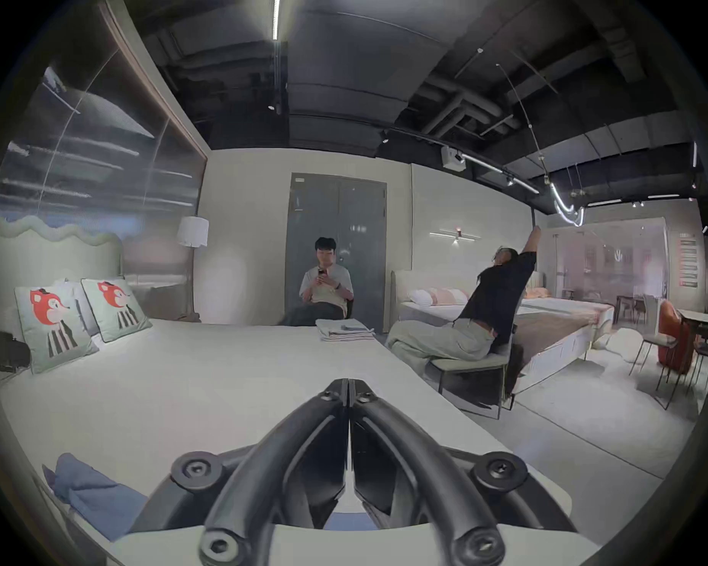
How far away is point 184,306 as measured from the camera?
2231mm

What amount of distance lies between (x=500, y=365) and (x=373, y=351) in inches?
29.45

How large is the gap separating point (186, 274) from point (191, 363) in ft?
7.680

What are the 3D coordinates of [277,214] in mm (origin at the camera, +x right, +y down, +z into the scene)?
(-1060, -952, 2794)

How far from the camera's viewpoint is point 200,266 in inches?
100.05

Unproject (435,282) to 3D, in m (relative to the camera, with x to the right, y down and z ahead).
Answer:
(1.225, -0.006, 3.108)

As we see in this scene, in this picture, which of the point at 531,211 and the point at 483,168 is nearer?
the point at 483,168

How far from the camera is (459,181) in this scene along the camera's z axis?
3.441 metres

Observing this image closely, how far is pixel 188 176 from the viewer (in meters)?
2.087

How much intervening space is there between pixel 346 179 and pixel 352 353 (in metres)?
2.786

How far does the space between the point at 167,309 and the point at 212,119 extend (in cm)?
314.6

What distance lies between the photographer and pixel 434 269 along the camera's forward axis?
3361mm

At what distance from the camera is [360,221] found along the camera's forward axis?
3078 mm

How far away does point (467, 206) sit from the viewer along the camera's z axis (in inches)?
137.18

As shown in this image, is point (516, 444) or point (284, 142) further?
point (284, 142)

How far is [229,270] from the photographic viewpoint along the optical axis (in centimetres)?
265.3

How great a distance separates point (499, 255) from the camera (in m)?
1.175

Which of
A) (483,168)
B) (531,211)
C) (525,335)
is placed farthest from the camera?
(531,211)

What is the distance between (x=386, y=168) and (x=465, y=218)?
1654 mm

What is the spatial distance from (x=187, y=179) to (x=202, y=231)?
996 millimetres

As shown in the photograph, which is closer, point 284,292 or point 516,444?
point 516,444

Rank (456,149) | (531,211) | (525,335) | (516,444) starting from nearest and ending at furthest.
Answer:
(516,444), (525,335), (456,149), (531,211)

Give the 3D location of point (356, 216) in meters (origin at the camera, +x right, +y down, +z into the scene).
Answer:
(0.033, -0.963, 3.063)
